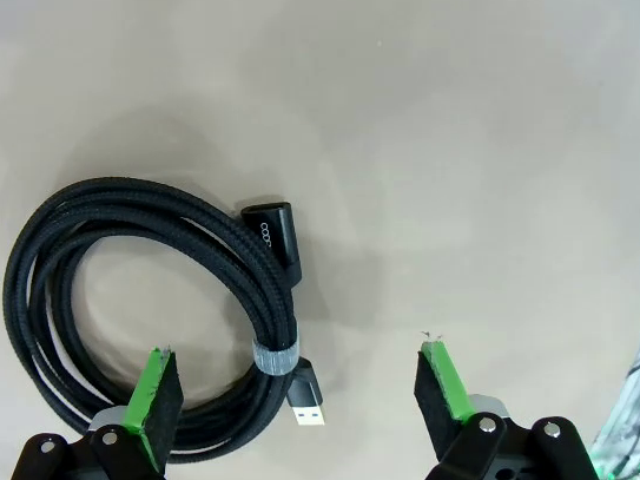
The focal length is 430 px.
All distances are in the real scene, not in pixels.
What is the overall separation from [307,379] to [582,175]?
0.491 ft

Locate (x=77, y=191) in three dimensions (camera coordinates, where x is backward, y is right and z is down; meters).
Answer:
(-0.127, -0.082, -0.017)

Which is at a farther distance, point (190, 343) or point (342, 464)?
point (342, 464)

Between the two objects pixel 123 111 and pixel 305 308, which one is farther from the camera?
pixel 305 308

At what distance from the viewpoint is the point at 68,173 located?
14.3 cm

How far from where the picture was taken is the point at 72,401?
154 mm

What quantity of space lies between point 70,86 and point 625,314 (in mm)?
294

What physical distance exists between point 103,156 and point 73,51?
42 mm

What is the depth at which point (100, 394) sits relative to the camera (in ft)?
0.572

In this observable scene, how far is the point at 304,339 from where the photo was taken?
17.8cm

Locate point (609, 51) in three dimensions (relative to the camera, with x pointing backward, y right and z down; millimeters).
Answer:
(-148, 132, -85)

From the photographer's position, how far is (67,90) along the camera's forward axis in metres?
0.132

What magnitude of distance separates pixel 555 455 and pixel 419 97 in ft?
0.408

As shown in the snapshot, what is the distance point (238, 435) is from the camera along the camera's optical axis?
0.160m

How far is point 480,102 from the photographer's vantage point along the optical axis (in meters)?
0.151

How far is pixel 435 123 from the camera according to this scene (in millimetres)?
153

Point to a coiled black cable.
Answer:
(139, 307)

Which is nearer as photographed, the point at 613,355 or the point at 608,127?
the point at 608,127
